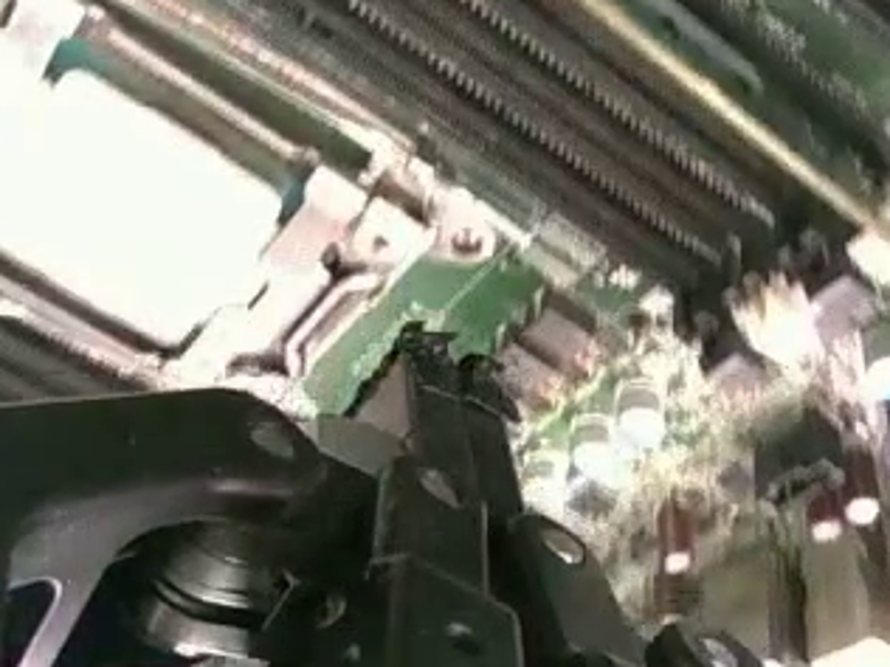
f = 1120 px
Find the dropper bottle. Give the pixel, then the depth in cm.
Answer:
I can't see the dropper bottle here.
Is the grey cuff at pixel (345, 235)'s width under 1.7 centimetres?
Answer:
I don't see a grey cuff.
